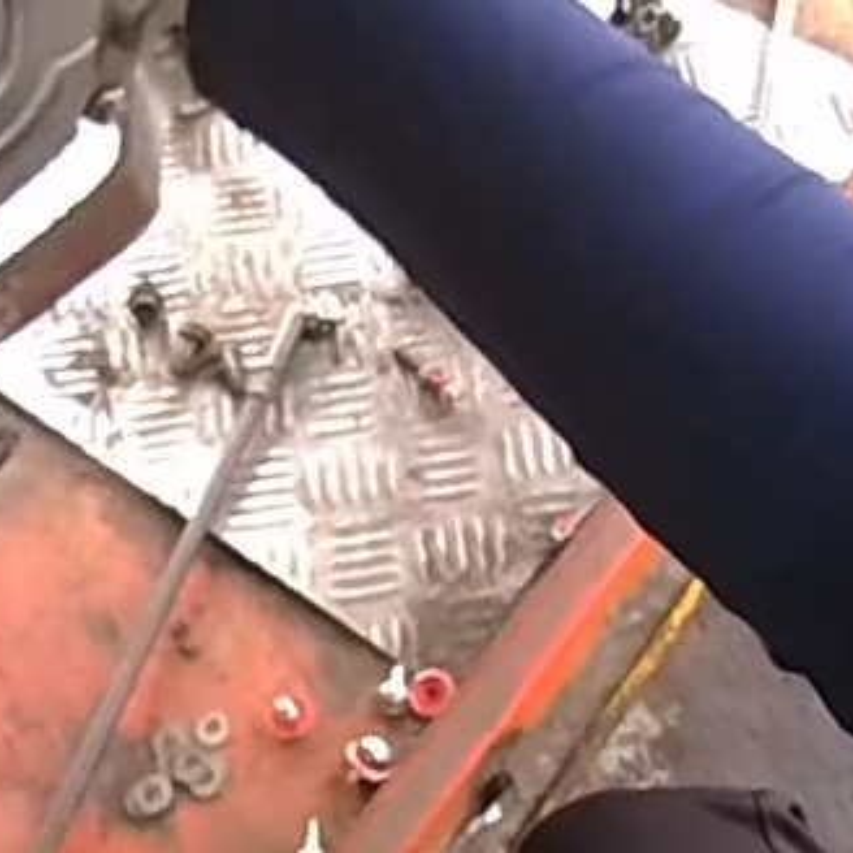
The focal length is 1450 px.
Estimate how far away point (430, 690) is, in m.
0.589
